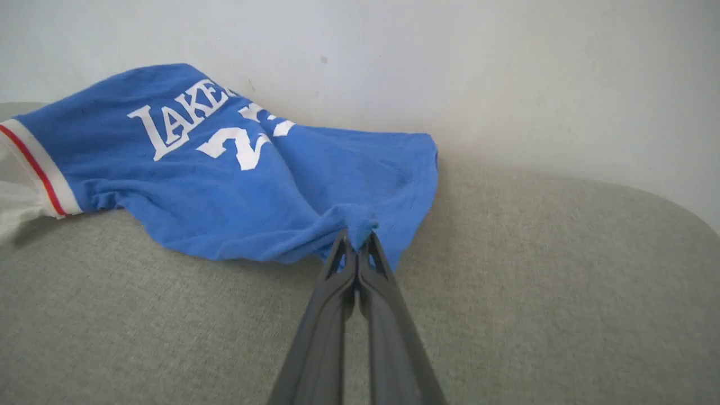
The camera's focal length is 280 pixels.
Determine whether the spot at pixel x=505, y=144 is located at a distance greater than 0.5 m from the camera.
no

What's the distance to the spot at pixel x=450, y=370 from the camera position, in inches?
6.1 in

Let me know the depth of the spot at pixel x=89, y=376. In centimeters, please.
14.8 cm

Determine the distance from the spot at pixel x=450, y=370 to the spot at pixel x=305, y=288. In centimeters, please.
10.0 cm

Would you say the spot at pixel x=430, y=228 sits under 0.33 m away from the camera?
yes

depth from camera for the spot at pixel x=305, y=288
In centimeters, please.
18.7 cm

